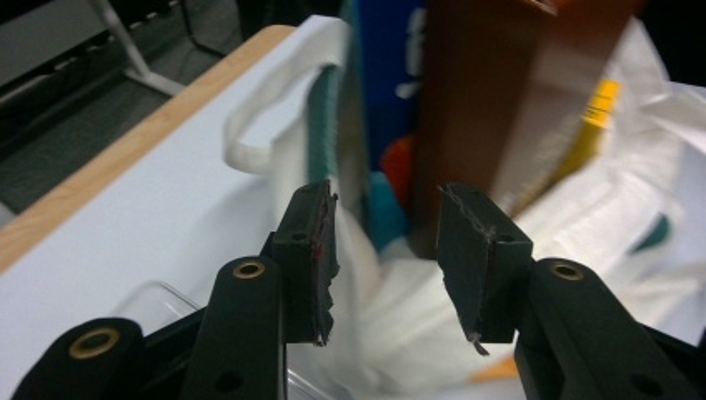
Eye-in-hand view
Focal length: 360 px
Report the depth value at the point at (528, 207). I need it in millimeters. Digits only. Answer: 206
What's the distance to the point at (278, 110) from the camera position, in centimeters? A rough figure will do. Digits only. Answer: 38
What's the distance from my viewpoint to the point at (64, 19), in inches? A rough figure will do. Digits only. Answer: 53
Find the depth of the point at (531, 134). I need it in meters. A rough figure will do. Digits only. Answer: 0.15
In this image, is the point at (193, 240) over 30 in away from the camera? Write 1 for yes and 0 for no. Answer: 0
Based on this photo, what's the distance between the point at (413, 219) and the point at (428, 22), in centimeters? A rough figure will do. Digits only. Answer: 13
